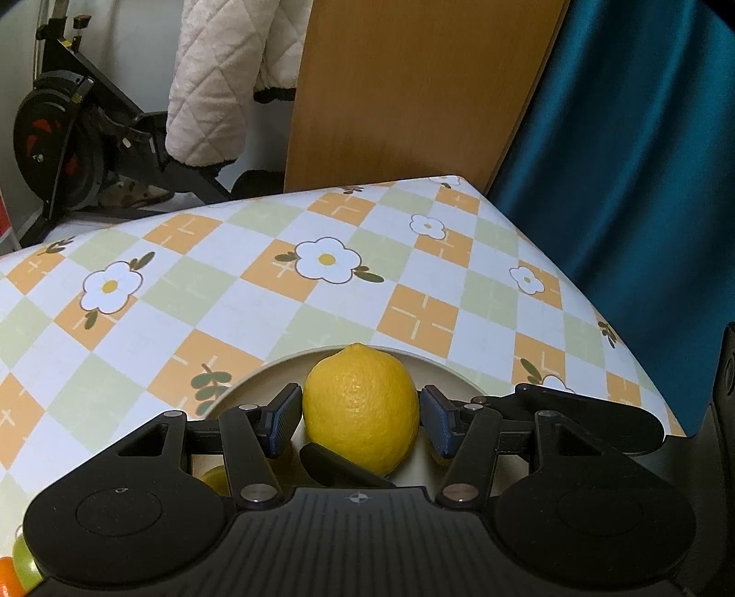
[request] Depth-wise, which is further back, the surface at column 301, row 309 or the surface at column 523, row 177?
[a] the surface at column 523, row 177
[b] the surface at column 301, row 309
[reply] a
[request] Depth-wise, which is further back, the surface at column 121, row 476 or the surface at column 375, row 152?
[a] the surface at column 375, row 152
[b] the surface at column 121, row 476
[reply] a
[request] Depth-wise, which is further back, the surface at column 377, row 66 or the surface at column 269, row 67?
[a] the surface at column 269, row 67
[b] the surface at column 377, row 66
[reply] a
[request] How far off is the surface at column 433, row 160 from whoever took this picture?
[a] 249 millimetres
[b] 452 millimetres
[reply] b
[request] Determine the distance from the surface at column 523, row 177 to the surface at column 375, row 152.
[a] 406 millimetres
[b] 117 millimetres
[c] 218 millimetres
[reply] c
[request] In the actual world, the surface at column 121, row 476 is how far from the surface at column 433, row 160?
[a] 1001 millimetres
[b] 496 millimetres
[reply] b
[request] How much is the distance from the surface at column 377, row 66 to the surface at column 269, row 67?
[a] 169 millimetres
[b] 112 millimetres
[c] 254 millimetres
[d] 382 millimetres
[reply] c
